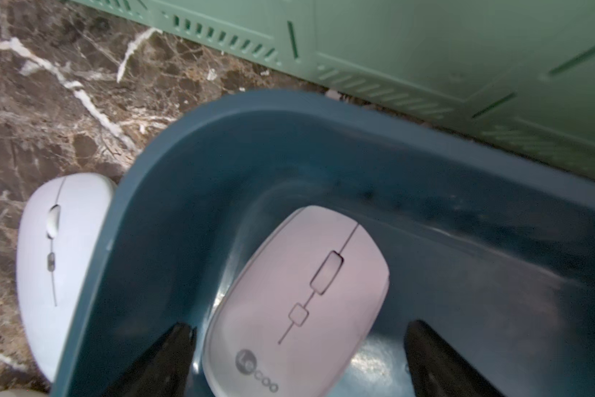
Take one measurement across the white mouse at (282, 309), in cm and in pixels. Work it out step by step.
Actual size ≈ 5.6 cm
Edge pixels: (236, 279), (352, 356)
Size in pixels = √((352 − 236)² + (356 − 279)²) = 139 px
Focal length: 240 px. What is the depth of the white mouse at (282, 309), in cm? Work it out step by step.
Depth = focal length × actual size ÷ size in pixels = 240 × 5.6 ÷ 139 = 9.7 cm
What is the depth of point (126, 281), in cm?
7.5
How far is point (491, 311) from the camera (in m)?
0.118
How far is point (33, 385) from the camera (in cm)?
15.0
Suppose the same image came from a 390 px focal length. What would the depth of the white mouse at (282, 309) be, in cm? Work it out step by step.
Depth = focal length × actual size ÷ size in pixels = 390 × 5.6 ÷ 139 = 15.7 cm
